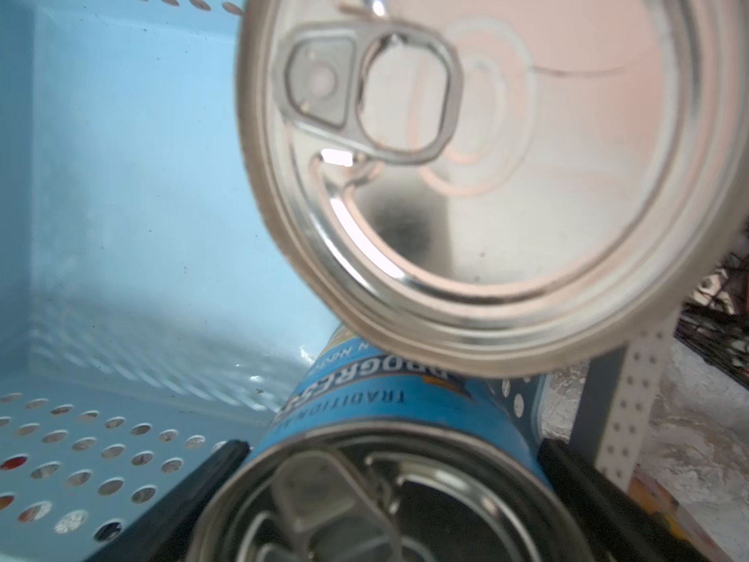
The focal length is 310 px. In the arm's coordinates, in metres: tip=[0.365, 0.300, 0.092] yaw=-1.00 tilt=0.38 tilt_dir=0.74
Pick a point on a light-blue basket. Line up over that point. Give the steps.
Light-blue basket: at (149, 326)
Going straight down, the gripper lands at: (413, 362)
Offset right in the image ≈ -0.153 m
Offset up in the image ≈ 0.016 m
Image right, in the arm's axes = (cos(yaw), sin(yaw)) = (cos(-1.00), sin(-1.00)) = (0.540, -0.841)
Image up, in the arm's axes = (-sin(yaw), cos(yaw)) = (0.841, 0.540)
Move = offset right × image right + offset up × image up = -0.153 × (0.540, -0.841) + 0.016 × (0.841, 0.540) = (-0.069, 0.137) m
Target = tip + move = (0.365, 0.300) + (-0.069, 0.137) = (0.296, 0.437) m
Distance to move = √((-0.069)² + 0.137²) = 0.153 m
Lined up already (within 0.02 m)? 0.153 ≥ 0.02, so no
